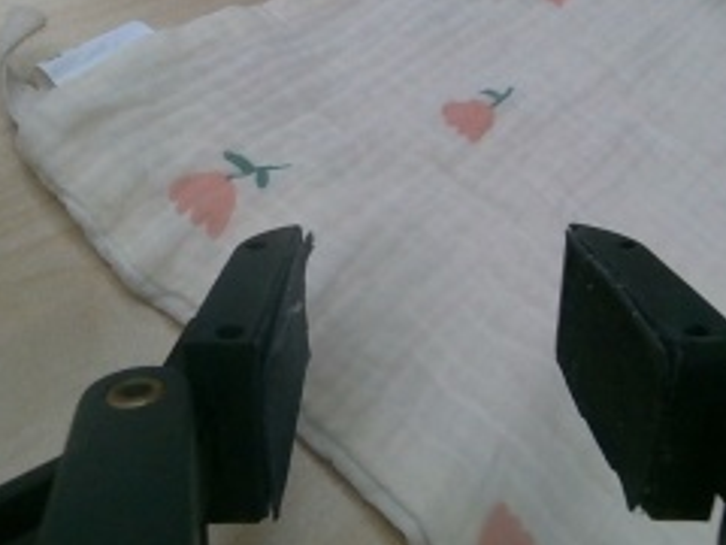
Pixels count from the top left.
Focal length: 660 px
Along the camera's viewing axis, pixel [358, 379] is 142 millimetres out.
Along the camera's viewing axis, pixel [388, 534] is 129 millimetres out.
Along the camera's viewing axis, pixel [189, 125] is 165 millimetres out.
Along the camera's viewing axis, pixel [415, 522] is 131 millimetres out.
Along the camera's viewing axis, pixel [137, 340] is 136 millimetres out.
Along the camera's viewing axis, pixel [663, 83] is 218 millimetres out.
